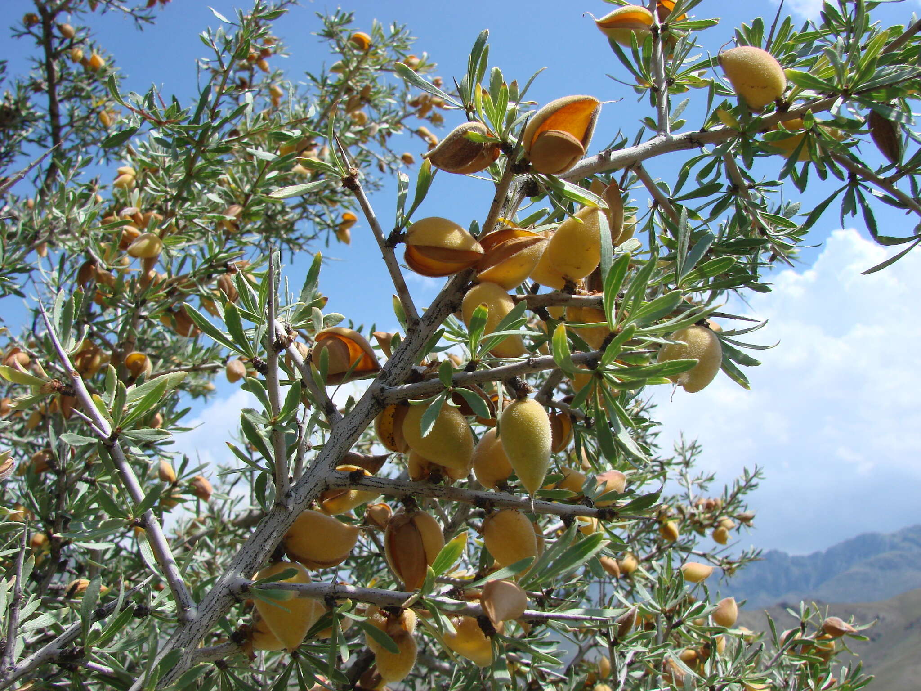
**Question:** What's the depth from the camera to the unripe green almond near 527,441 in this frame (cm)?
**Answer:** around 18 cm

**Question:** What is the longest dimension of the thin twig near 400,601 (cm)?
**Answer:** around 10 cm

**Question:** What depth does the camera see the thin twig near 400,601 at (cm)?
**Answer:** around 18 cm

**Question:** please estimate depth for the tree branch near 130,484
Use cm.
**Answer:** around 19 cm

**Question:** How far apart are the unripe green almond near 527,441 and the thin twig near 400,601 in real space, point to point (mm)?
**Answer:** around 52 mm

